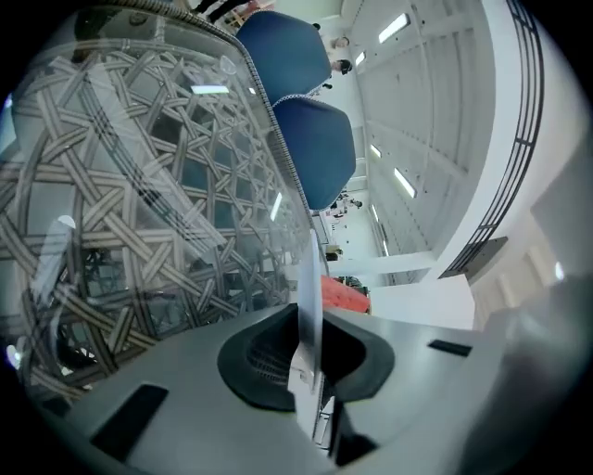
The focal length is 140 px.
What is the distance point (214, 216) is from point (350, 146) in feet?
1.861

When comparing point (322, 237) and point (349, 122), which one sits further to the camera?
point (322, 237)

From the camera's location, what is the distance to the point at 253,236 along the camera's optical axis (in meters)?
0.134

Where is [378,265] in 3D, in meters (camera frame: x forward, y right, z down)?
(2.226, 1.392, 0.528)

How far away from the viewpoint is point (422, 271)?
2.340 m

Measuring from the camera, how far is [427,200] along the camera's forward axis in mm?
2184

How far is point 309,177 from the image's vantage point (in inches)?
19.82

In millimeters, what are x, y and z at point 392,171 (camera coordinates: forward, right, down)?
(3487, 2773, -1907)

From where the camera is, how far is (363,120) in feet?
13.147

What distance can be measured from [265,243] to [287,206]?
0.299 ft

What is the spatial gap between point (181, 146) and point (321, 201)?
53.6cm

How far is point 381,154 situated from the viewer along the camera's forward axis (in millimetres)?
3898

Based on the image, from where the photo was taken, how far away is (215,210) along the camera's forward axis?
9.4cm

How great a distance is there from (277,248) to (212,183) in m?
0.109

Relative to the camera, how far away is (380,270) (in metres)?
2.228

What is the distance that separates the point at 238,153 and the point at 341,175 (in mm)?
492

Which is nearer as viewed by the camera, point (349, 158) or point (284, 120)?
point (284, 120)

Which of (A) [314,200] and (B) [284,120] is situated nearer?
(B) [284,120]

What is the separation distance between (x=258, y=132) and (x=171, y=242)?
17.3 cm

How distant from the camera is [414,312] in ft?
6.967

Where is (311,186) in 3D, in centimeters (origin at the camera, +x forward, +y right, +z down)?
(52.3, 5.1, -19.2)

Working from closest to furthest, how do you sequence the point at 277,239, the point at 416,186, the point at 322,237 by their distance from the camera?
1. the point at 277,239
2. the point at 322,237
3. the point at 416,186

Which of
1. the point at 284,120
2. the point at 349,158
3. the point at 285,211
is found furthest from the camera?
the point at 349,158
